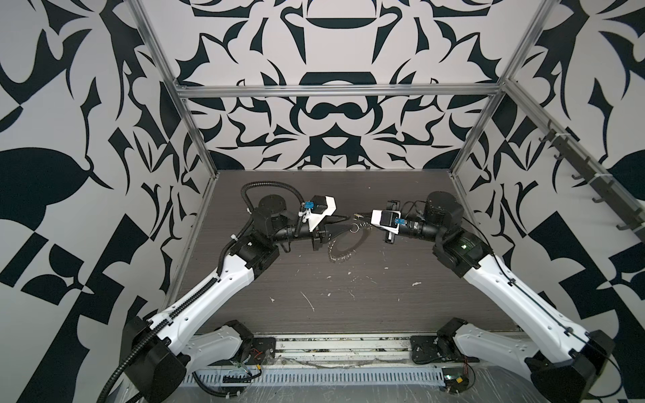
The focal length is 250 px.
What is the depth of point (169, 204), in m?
0.927
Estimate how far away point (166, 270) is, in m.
0.909
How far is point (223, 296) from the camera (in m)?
0.482
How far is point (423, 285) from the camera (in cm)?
88.5
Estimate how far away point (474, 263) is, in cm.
48.3
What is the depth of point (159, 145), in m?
0.879
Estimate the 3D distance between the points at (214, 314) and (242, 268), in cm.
9.4
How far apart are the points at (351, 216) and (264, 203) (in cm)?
21.7
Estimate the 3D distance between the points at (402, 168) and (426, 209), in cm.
77.2
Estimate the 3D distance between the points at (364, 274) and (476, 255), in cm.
46.9
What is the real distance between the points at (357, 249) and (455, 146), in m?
0.759
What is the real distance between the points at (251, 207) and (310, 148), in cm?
71.5
